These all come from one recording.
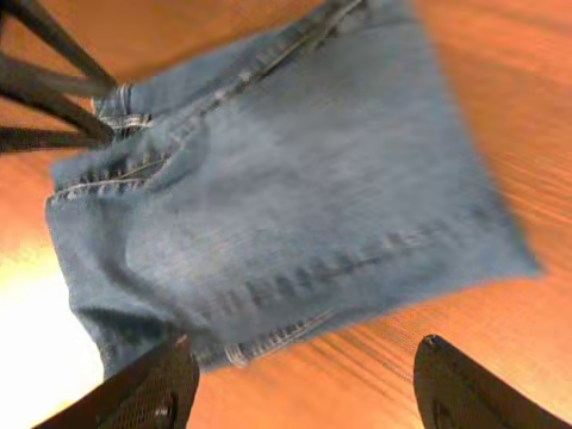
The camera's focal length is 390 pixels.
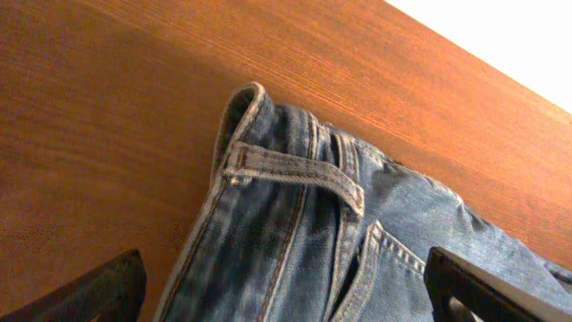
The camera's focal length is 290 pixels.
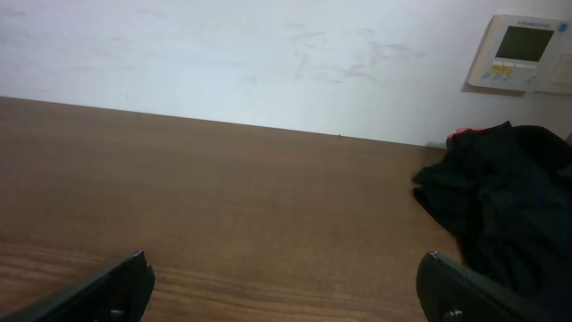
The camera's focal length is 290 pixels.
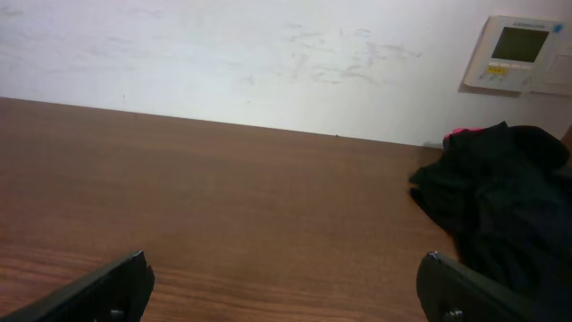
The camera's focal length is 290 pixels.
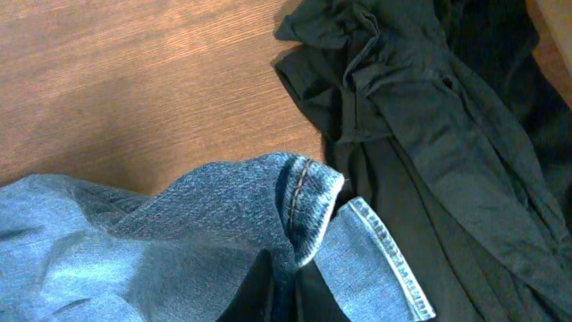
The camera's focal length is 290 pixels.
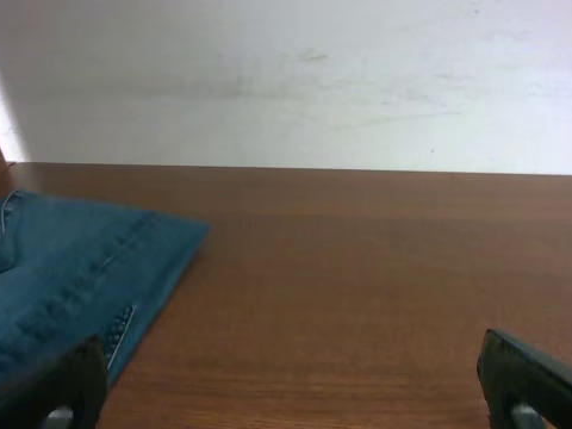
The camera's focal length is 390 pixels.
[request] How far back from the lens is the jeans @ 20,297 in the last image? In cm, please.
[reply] 30.3 cm
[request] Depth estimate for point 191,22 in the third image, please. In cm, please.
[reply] 53.5 cm
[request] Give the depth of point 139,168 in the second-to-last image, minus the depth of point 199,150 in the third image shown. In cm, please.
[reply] -16.8 cm
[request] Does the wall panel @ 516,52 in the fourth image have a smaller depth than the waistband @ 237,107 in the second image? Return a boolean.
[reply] False
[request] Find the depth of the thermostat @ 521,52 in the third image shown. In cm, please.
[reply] 52.1 cm
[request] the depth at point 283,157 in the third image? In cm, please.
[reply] 52.0 cm
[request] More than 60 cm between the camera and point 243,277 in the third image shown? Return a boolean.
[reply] False
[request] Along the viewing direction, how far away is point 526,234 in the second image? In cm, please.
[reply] 28.6 cm
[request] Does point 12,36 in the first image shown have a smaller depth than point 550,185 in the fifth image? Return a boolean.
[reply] False
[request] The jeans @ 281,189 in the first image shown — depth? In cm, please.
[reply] 30.9 cm
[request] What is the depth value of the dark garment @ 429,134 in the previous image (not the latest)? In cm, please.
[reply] 29.5 cm
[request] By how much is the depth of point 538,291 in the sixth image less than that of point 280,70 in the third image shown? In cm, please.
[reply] 21.3 cm
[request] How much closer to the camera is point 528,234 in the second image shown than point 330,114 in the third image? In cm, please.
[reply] 32.2 cm
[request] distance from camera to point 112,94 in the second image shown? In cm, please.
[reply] 16.7 cm
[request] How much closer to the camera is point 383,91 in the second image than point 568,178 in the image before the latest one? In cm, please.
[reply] 8.0 cm
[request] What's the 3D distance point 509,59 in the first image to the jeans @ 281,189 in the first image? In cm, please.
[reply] 20.6 cm
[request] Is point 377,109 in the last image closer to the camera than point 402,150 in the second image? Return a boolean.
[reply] False
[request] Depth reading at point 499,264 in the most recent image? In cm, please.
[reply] 39.4 cm
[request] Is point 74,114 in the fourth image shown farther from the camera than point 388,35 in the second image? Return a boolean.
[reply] True
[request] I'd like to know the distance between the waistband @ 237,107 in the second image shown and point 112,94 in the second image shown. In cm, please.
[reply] 7.2 cm
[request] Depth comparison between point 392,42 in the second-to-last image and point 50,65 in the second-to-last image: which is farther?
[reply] Point 50,65 in the second-to-last image
